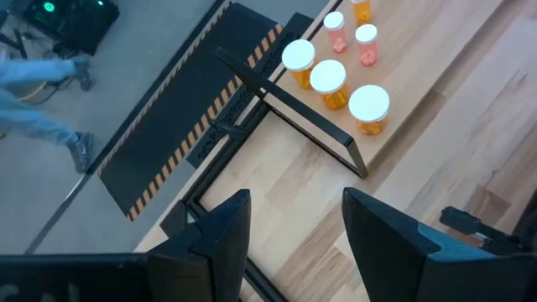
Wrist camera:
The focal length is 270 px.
The TCP must translate sideways to align with the round white cap located at column 370, row 97, by 10 cm to the right.
In the gripper's forward direction, the gap from the tips to the round white cap located at column 370, row 97 measures 22 cm.
